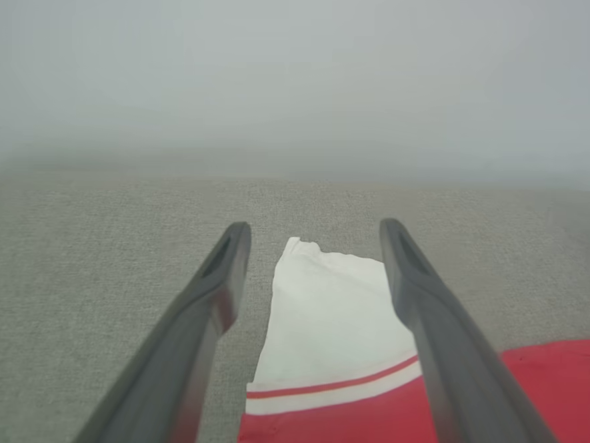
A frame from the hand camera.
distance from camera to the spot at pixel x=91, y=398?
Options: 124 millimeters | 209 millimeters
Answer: 209 millimeters
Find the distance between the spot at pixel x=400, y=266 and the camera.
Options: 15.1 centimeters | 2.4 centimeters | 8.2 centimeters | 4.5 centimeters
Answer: 8.2 centimeters
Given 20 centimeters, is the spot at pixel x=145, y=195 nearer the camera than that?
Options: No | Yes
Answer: No
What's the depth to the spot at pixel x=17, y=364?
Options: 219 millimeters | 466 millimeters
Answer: 219 millimeters
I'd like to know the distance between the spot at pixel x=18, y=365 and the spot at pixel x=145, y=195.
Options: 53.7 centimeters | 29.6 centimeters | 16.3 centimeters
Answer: 16.3 centimeters
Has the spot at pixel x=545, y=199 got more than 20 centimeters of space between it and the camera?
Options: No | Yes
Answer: Yes
